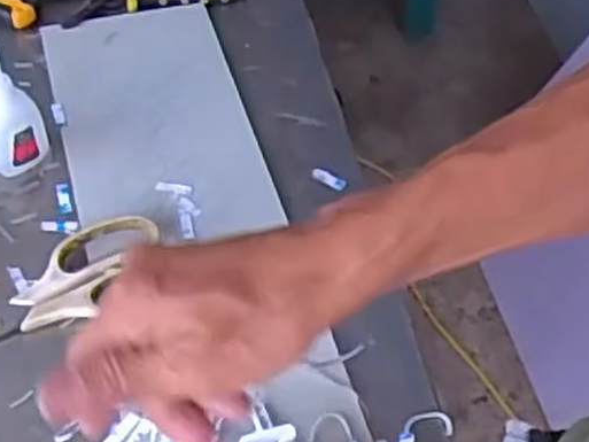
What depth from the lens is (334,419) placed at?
1.803ft

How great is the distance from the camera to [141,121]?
679 mm

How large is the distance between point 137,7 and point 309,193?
0.234m

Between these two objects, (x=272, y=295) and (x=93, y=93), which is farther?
(x=93, y=93)

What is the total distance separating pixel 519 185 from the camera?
38.1cm

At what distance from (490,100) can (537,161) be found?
1.532m

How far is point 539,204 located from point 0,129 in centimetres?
38.5

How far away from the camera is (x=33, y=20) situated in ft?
2.402

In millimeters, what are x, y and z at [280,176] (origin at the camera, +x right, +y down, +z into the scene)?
(-10, -33, 663)

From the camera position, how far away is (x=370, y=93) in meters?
1.759

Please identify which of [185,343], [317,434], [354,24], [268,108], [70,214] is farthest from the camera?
[354,24]

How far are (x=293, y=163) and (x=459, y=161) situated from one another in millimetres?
306

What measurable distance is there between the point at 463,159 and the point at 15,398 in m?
0.321

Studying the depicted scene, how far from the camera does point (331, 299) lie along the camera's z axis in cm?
36.4

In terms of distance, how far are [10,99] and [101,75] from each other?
10.8 centimetres

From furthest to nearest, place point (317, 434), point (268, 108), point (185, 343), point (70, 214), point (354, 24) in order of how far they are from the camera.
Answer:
point (354, 24)
point (268, 108)
point (70, 214)
point (317, 434)
point (185, 343)

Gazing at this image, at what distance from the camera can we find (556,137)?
38.4 centimetres

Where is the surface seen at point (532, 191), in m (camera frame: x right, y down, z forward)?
(0.099, -0.013, 0.384)

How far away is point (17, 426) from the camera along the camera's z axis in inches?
21.27

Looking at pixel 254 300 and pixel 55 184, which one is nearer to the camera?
pixel 254 300

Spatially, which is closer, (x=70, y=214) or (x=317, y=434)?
(x=317, y=434)

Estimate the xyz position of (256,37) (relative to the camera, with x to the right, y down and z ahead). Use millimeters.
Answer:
(-32, -155, 761)

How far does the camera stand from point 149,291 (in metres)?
0.359
